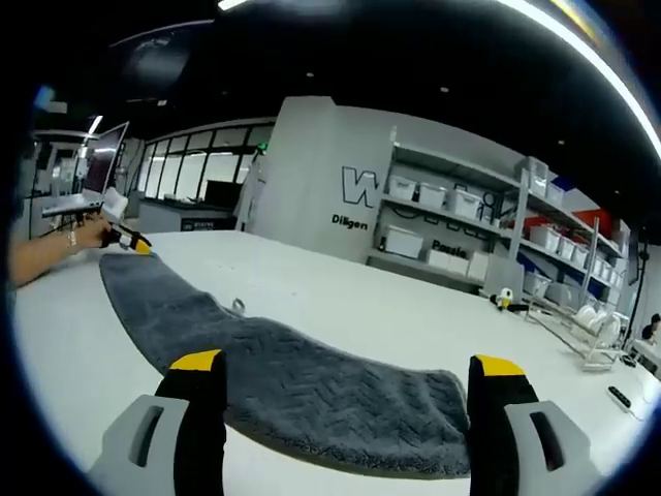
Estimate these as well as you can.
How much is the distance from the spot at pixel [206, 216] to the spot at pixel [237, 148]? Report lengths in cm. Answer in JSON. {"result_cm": 218.3}
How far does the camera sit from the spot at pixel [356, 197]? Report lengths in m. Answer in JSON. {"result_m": 2.695}
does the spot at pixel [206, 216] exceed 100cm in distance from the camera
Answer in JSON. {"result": true}
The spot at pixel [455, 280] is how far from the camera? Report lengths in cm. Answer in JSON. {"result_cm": 246.0}
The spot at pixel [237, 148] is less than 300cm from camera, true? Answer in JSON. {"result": false}
